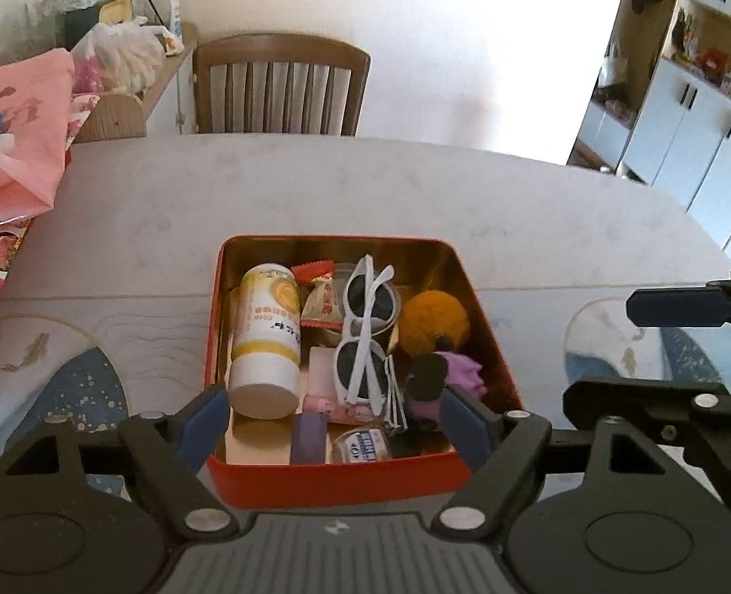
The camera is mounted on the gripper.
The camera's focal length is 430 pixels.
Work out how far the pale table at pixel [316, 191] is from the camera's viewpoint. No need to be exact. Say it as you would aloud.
four hundred eighty-two millimetres
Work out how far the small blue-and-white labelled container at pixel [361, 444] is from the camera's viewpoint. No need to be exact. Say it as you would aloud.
two hundred fifty-two millimetres
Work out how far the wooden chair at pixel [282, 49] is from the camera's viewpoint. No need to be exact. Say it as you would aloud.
nine hundred fifty-six millimetres
